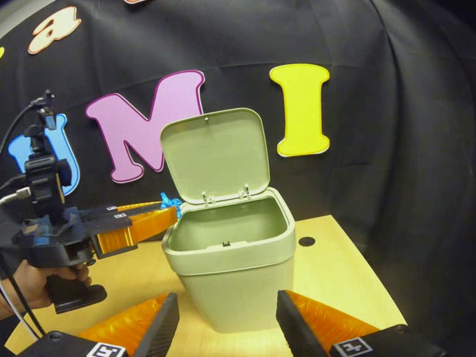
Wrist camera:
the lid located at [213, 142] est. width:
18cm
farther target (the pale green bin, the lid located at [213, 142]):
The lid
